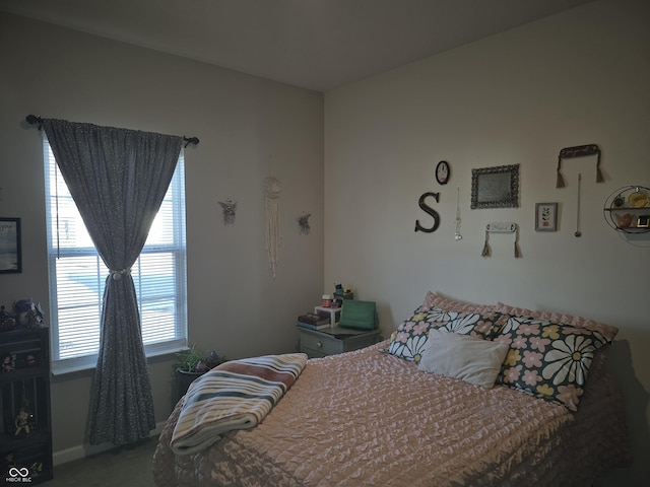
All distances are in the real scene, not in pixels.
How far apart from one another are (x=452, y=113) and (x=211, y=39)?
5.75 ft

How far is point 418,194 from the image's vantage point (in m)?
3.34

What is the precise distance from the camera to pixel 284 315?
3.88 meters

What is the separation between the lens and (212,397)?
6.57 ft

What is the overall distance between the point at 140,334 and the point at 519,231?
8.61 ft

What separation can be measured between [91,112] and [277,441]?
239 cm

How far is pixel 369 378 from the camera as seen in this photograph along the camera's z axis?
2418 mm

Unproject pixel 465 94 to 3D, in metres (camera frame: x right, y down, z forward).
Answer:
(0.99, -1.05, 3.02)

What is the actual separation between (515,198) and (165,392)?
2829 mm

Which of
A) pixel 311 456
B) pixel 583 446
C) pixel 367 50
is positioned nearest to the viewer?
pixel 311 456

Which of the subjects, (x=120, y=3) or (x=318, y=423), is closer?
(x=318, y=423)

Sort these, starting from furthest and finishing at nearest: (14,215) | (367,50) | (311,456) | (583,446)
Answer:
(367,50) → (14,215) → (583,446) → (311,456)

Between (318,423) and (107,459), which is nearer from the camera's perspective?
(318,423)

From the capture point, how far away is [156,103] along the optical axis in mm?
3068

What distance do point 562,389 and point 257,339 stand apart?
2372mm

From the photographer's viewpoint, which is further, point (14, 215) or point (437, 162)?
point (437, 162)

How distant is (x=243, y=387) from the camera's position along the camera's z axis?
82.9 inches

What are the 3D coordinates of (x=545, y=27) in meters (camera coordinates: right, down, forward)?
(1.34, -1.31, 2.58)

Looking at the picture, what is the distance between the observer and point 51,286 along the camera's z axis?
272 centimetres

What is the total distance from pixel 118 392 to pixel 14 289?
898mm

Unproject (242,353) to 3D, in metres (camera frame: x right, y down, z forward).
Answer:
(-0.70, 0.93, 3.59)

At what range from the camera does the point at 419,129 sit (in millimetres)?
3318

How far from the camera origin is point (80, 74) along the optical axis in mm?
2746
